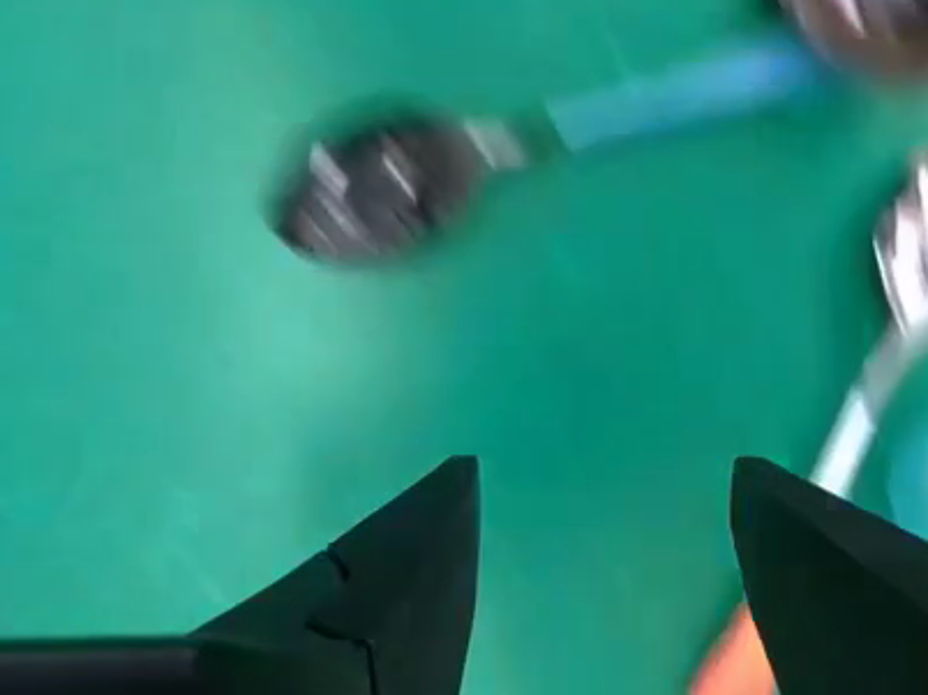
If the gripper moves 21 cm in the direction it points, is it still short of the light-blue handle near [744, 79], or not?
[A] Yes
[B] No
B
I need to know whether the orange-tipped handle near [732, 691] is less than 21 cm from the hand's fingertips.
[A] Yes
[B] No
A
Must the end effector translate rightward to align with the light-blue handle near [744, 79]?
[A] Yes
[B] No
A
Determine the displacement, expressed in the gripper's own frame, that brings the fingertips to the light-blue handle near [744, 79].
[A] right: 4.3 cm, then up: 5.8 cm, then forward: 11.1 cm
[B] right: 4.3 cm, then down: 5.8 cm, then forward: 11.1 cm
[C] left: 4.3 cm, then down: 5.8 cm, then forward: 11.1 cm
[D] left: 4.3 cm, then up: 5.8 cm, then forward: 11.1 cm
A
